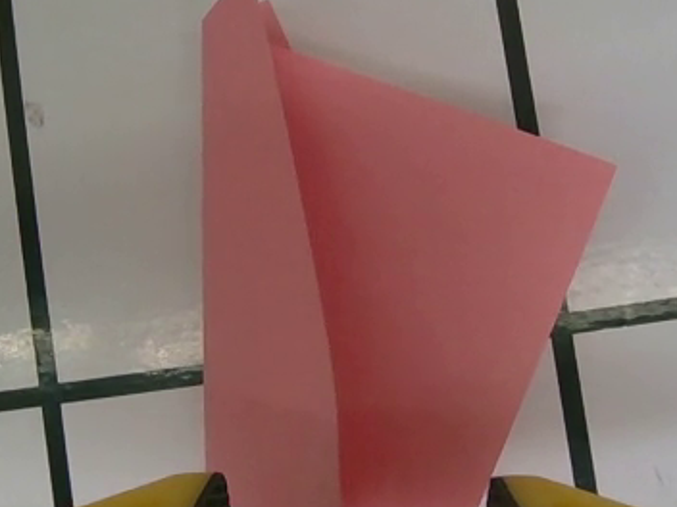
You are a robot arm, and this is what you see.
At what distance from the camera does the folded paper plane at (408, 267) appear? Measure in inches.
5.6 in

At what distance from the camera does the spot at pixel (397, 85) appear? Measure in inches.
5.7 in

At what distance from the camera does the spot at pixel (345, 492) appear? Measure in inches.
5.7 in

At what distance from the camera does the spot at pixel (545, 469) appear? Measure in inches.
5.6 in

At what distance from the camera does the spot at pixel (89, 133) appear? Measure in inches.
6.0 in

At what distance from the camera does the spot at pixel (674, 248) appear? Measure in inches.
5.5 in

